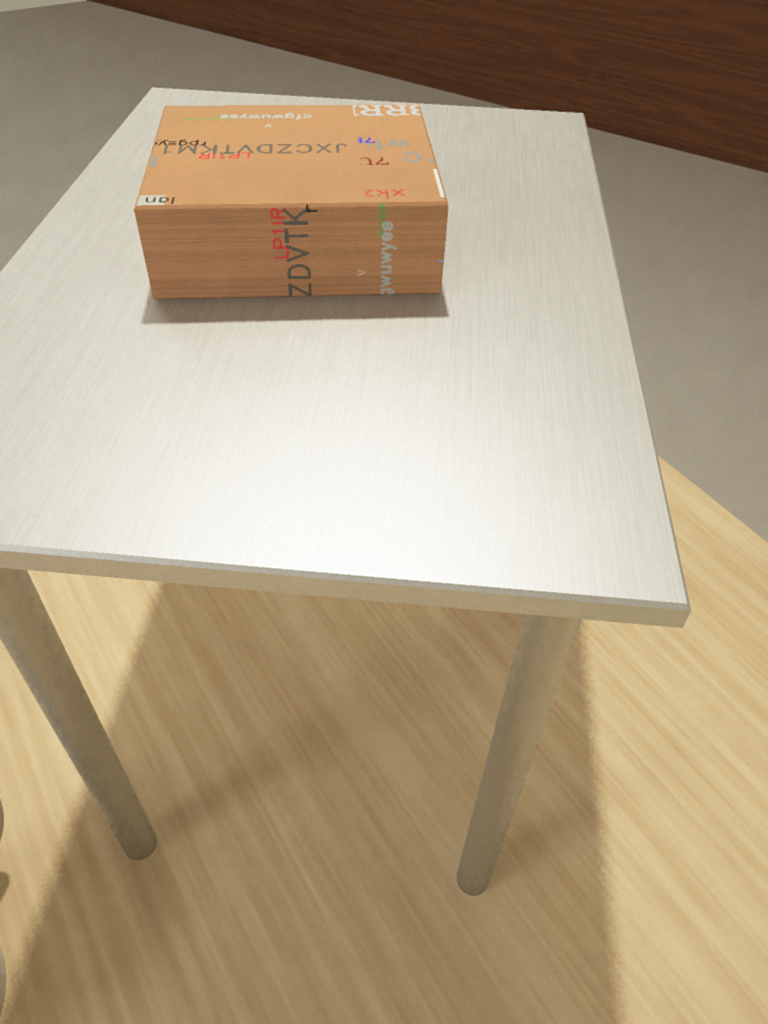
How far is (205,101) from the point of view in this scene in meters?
0.335

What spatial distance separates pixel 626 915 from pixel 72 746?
0.244 m

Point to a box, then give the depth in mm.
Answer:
(292, 202), 212 mm

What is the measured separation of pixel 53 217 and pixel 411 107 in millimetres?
124

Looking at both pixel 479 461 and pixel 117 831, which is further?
pixel 117 831

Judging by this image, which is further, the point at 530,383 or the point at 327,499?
the point at 530,383

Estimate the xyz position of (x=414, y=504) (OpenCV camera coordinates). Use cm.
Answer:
(0.7, -0.2, 17.5)

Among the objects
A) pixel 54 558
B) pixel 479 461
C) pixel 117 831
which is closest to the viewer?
pixel 54 558

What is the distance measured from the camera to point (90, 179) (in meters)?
0.282

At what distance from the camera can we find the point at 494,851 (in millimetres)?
310

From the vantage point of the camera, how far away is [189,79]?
3.126 metres

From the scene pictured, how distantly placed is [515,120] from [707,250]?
87.46 inches

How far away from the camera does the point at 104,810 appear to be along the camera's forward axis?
31.5 centimetres

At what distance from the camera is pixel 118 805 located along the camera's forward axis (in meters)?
0.313

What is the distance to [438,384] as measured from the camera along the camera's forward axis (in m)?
0.205

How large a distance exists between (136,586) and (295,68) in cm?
335.8

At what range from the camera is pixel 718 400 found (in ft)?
5.915

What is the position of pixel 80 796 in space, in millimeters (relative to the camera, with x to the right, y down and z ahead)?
(-144, 135, 374)
